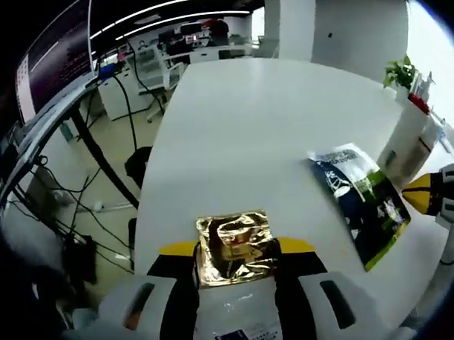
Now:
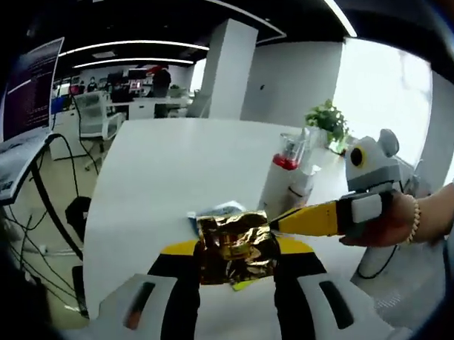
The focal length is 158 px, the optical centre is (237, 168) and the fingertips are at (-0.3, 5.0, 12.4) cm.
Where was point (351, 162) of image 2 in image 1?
out of view
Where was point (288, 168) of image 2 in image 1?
[425, 112]
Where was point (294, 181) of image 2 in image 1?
[424, 130]
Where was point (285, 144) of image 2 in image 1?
[419, 81]
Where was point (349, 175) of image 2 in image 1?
out of view
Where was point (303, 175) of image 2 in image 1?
[434, 125]
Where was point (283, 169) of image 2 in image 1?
[421, 111]
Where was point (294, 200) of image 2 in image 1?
[422, 154]
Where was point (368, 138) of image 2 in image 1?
out of view
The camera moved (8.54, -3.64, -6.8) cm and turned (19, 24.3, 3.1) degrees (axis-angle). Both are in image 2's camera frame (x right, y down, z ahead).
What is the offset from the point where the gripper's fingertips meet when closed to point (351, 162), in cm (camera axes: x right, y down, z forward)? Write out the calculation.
In image 1: out of view, so can't triangulate
Depth ≈ 16.6 cm
Right of the camera ≈ 14.9 cm
Down from the camera ≈ -0.8 cm
Offset = (right, down, depth) − fingertips = (14.9, -0.8, 16.6) − (-0.3, 5.0, 12.4) = (15.2, -5.8, 4.2) cm
If I closed now, would that point be between the fingertips? no
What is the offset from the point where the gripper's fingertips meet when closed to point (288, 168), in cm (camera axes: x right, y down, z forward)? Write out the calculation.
In image 1: (425, 112)
Lens distortion: too large to triangulate
Depth ≈ 23.3 cm
Right of the camera ≈ 7.8 cm
Down from the camera ≈ -0.1 cm
Offset = (right, down, depth) − fingertips = (7.8, -0.1, 23.3) − (-0.3, 5.0, 12.4) = (8.1, -5.1, 10.9) cm
If I closed now, would that point be between the fingertips? no
